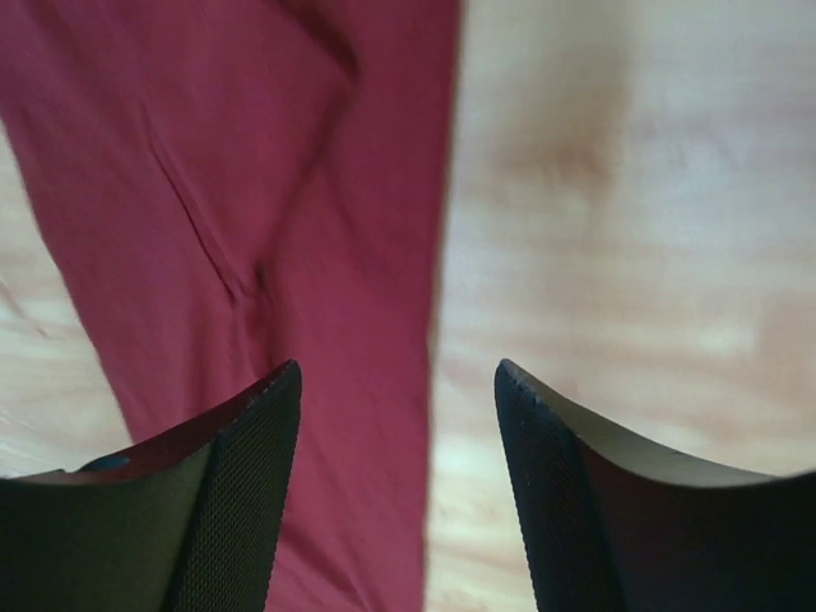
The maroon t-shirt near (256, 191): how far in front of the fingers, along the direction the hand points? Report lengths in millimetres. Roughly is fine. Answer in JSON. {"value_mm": 102}
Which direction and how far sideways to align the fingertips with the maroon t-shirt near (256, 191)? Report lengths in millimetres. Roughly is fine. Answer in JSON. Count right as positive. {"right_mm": -65}
